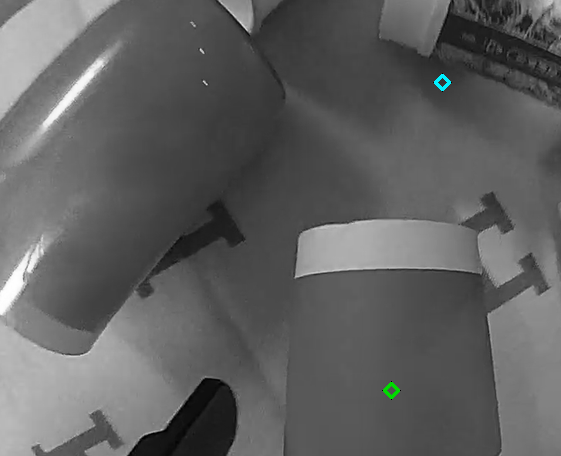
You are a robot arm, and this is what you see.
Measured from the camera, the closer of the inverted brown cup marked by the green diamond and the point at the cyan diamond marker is the inverted brown cup marked by the green diamond.
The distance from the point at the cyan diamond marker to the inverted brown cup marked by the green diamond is 121 mm.
